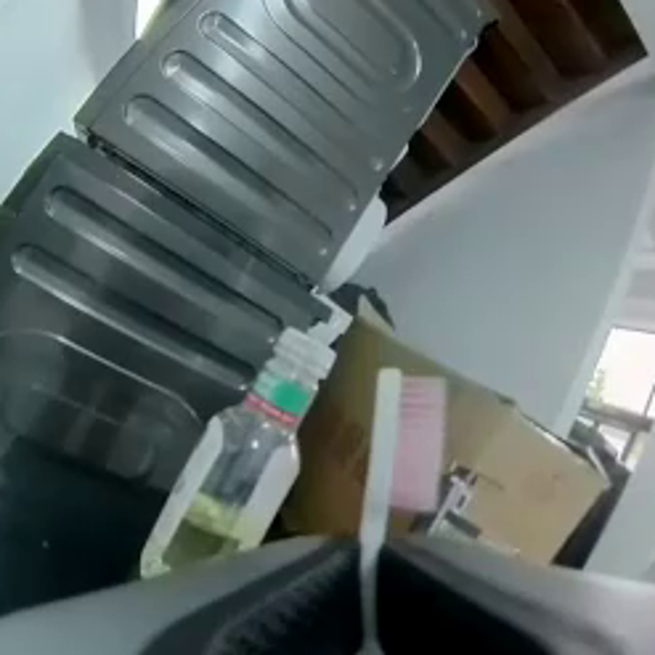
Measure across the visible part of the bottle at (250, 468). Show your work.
Real size ≈ 6.6 cm
Endpoints: (200, 442), (287, 488)
Size in pixels = √((287 − 200)² + (488 − 442)²) = 98 px
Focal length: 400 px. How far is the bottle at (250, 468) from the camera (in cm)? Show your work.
Distance = focal length × real size / size in pixels = 400 × 6.6 / 98 = 26.9 cm
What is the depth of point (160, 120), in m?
0.515
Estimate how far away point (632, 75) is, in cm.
136.4
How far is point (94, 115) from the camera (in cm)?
47.0
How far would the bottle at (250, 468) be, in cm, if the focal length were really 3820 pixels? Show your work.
Distance = focal length × real size / size in pixels = 3820 × 6.6 / 98 = 257.3 cm
